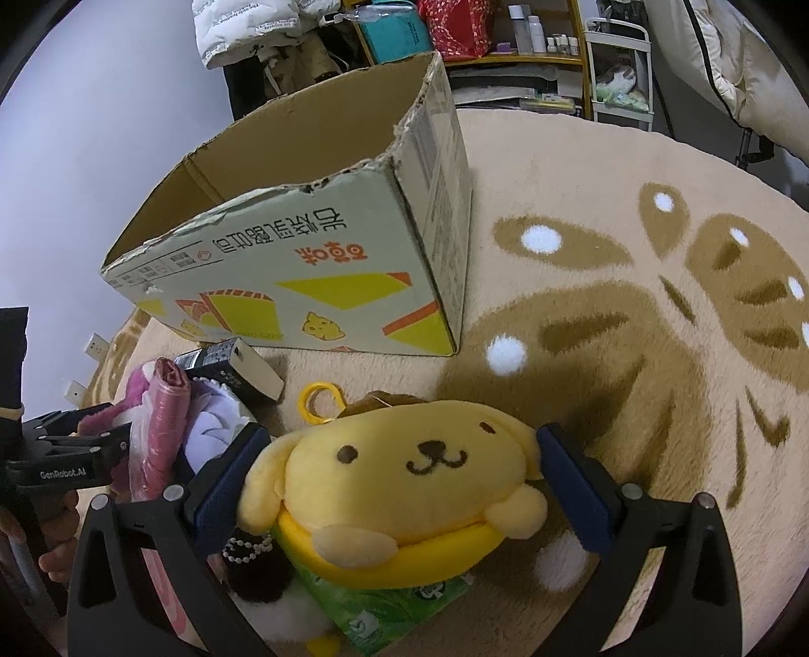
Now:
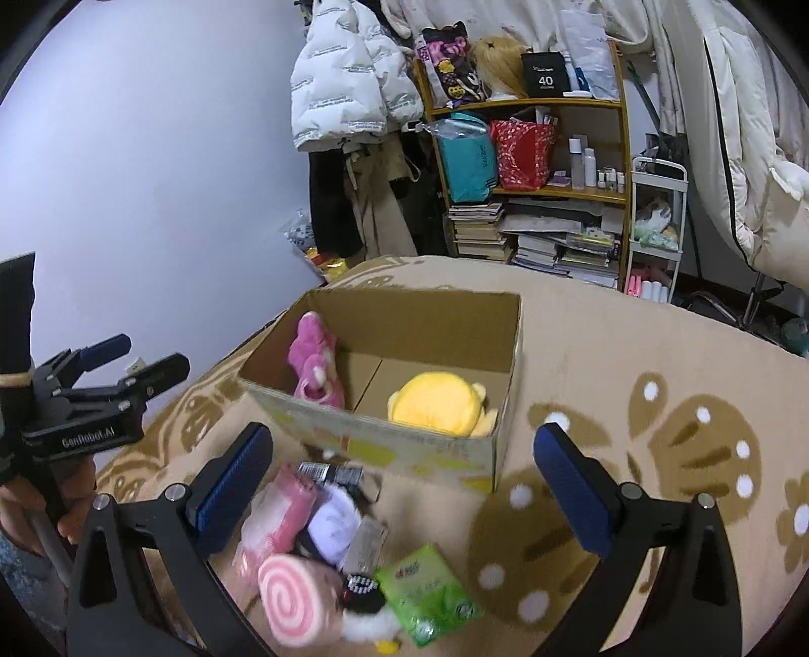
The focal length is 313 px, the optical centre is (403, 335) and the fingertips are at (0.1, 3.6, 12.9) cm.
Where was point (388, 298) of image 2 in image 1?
[269, 117]
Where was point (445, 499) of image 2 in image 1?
[381, 378]
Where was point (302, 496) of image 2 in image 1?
[167, 395]
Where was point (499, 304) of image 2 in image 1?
[409, 69]
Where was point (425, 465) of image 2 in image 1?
[320, 312]
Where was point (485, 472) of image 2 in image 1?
[417, 295]
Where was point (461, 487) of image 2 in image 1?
[398, 350]
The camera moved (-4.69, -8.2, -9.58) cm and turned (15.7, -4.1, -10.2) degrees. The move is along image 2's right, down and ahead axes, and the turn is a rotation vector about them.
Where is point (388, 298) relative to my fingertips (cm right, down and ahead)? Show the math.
Match in image 1: (269, 117)
Lens distortion: too large to triangulate
Depth ≈ 32.1 cm
Right of the camera = (x − centre x) × depth / focal length = (388 − 403) × 32.1 / 313 = -1.5 cm
Down from the camera = (y − centre y) × depth / focal length = (298 − 335) × 32.1 / 313 = -3.8 cm
Offset = (right, down, depth) − fingertips = (-1.5, -3.8, 32.1) − (0.1, 3.6, 12.9) = (-1.6, -7.4, 19.2) cm
Between the fingers? no
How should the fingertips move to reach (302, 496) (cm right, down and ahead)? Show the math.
Match in image 1: (167, 395)
Lens distortion: too large to triangulate
Depth ≈ 20.7 cm
Right of the camera ≈ -7.7 cm
Down from the camera ≈ 12.3 cm
Offset = (right, down, depth) − fingertips = (-7.7, 12.3, 20.7) − (0.1, 3.6, 12.9) = (-7.8, 8.7, 7.8) cm
Between the fingers? no
